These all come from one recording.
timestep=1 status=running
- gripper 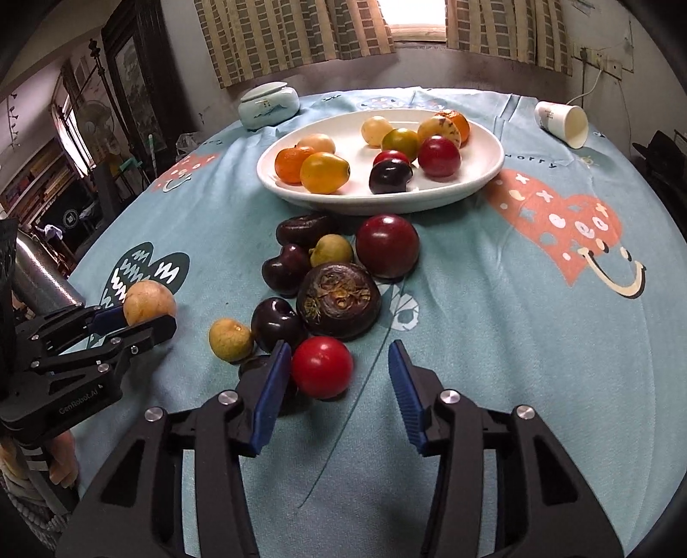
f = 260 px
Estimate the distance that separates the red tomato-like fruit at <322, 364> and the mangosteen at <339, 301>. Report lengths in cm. Approximately 3.7 cm.
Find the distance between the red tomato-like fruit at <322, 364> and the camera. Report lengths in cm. 11.2 cm or so.
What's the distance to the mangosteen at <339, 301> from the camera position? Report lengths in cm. It's 13.7 cm away.
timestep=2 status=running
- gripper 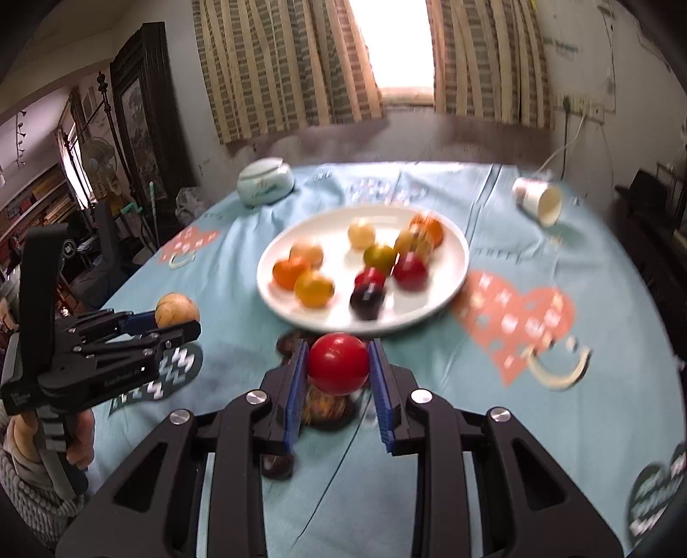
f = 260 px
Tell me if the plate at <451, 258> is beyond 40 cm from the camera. No.
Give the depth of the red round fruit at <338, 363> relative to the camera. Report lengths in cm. 11.2 cm, roughly.
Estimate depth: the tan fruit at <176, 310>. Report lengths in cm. Around 18.4 cm.
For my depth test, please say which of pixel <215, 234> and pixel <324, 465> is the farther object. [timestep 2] Looks like pixel <215, 234>.
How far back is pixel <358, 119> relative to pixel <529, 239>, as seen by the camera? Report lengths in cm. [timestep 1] Roughly 16.6 cm farther from the camera.
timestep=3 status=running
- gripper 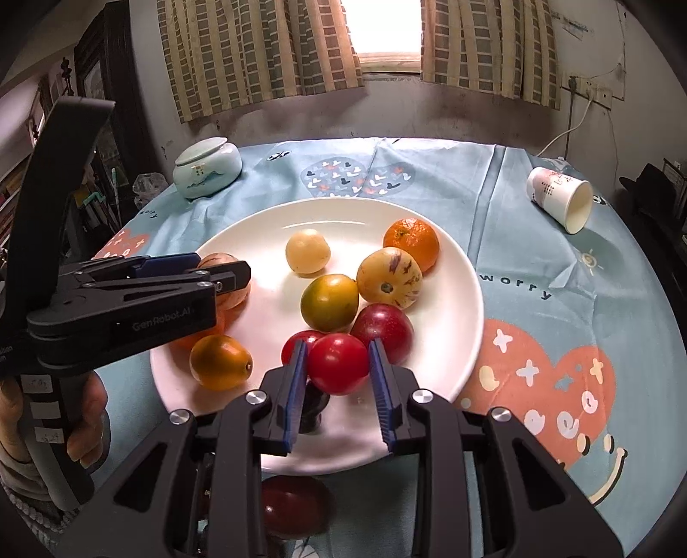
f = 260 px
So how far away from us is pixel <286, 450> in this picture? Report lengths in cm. 6.2 cm, roughly.
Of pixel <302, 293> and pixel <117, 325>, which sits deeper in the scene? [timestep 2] Pixel <302, 293>, by depth.
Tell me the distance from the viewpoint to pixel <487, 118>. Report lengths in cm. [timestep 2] It's roughly 67.3 cm from the lens.
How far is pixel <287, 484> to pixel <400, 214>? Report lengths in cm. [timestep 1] It's about 19.3 cm.
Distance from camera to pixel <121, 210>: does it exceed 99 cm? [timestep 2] Yes.
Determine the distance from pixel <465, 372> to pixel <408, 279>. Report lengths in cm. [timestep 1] Around 6.8 cm.
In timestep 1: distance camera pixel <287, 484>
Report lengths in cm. I'd say 9.7 cm.
